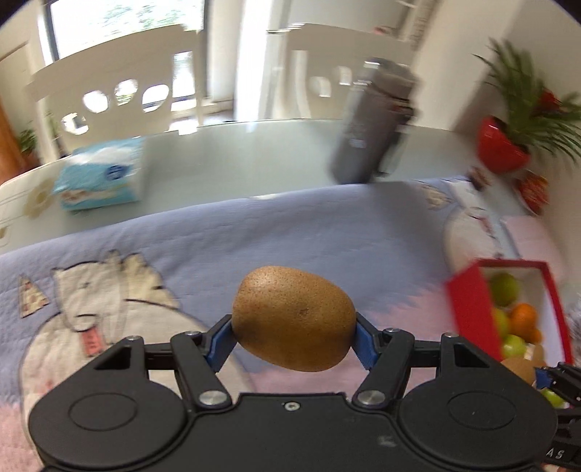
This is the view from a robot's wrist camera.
Depth of pixel column 167, row 313 from the viewer in millimeters?
Approx. 242 millimeters.
For pixel column 366, row 92 and pixel column 122, row 116, whose distance to the camera is larger?
Pixel column 122, row 116.
What's the range from the camera to the quilt at column 290, row 224 in millimeters?
Approx. 309 millimeters.
Distance to pixel column 115, row 102 exceeds distance to the plain kiwi at column 293, row 319 by how much in millimeters?
Approx. 255 millimeters.
At what distance from the camera does pixel column 409, row 189 appear in millimeters?
Approx. 370 millimeters.
Is pixel column 117, row 162 less than 600 millimeters out from the lens? (Y/N)
Y.
